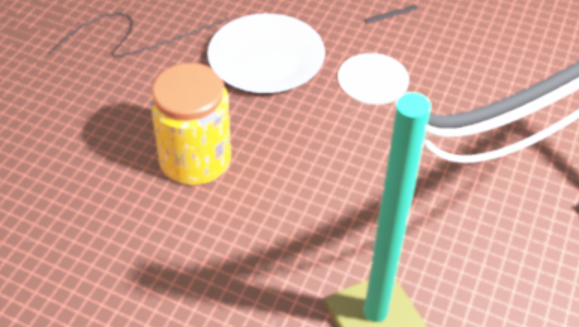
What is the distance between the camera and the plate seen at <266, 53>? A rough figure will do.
106 centimetres
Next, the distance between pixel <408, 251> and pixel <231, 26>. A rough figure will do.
40 centimetres
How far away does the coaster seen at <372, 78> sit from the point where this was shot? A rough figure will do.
103 centimetres
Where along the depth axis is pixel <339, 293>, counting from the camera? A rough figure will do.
82 centimetres
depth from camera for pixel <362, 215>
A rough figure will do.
90 centimetres
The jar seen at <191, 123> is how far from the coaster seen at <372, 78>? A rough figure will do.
29 centimetres
